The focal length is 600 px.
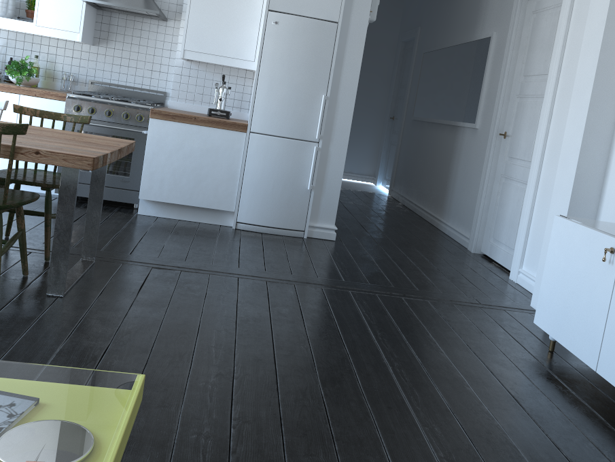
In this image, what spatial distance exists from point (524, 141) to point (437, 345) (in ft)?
8.31

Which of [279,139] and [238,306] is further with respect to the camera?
[279,139]

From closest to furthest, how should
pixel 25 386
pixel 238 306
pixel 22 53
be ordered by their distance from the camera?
pixel 238 306, pixel 22 53, pixel 25 386

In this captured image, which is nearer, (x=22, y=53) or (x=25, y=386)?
(x=22, y=53)

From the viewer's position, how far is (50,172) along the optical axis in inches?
146

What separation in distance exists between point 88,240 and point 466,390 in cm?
223

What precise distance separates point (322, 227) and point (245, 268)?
1.32 m

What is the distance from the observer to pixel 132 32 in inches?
211

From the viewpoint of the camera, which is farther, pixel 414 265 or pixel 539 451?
pixel 414 265

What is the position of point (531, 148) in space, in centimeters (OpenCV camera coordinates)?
(184, -67, 484)

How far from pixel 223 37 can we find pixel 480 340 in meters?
3.23

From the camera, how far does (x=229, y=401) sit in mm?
2259

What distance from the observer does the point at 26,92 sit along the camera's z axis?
4919mm

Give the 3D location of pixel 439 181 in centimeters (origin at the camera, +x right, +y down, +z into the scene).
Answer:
(151, -57, 680)

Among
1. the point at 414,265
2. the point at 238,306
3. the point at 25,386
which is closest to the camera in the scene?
the point at 238,306

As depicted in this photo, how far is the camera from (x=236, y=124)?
15.8 ft

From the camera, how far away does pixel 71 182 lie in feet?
9.39

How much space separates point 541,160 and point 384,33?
5694mm

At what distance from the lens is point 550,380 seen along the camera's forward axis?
9.60ft

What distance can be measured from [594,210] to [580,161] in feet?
1.09

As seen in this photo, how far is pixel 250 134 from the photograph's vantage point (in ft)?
15.9

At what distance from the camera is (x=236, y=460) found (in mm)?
1922

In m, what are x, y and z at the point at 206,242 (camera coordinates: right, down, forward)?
(-0.74, 0.08, 4.43)
